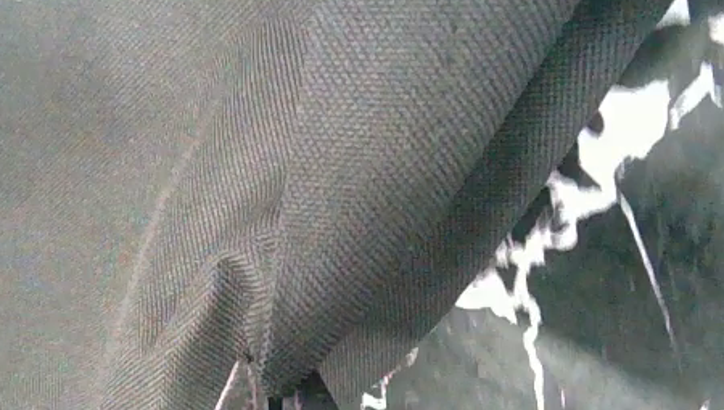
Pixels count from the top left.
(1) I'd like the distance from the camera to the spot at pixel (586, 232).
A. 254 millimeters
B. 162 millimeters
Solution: B
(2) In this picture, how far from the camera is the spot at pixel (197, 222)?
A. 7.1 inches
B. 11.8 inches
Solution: A
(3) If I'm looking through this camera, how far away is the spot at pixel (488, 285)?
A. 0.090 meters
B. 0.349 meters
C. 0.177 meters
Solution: C
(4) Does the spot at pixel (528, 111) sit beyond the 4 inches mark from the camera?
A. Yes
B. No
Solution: A
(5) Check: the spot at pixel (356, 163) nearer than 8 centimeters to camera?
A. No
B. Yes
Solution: A
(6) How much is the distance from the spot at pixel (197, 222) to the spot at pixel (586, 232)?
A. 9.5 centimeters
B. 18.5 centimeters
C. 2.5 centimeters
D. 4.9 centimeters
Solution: A
